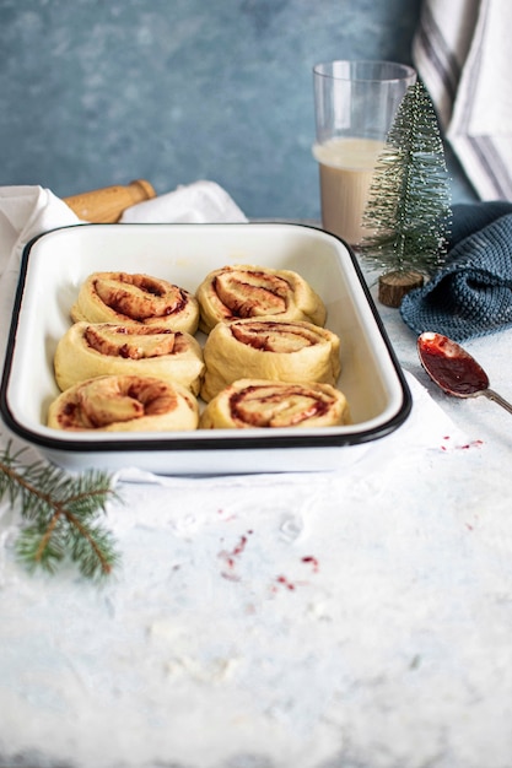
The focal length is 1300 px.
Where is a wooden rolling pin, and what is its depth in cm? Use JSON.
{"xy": [109, 201], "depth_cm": 98.6}
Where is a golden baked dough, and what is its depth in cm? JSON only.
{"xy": [275, 406], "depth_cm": 72.0}
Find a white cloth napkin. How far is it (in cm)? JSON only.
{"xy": [187, 206], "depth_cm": 101.6}
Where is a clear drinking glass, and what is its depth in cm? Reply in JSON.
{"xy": [352, 134], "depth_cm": 101.2}
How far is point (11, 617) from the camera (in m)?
0.658
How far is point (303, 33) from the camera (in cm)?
125.1
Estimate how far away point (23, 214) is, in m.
0.901
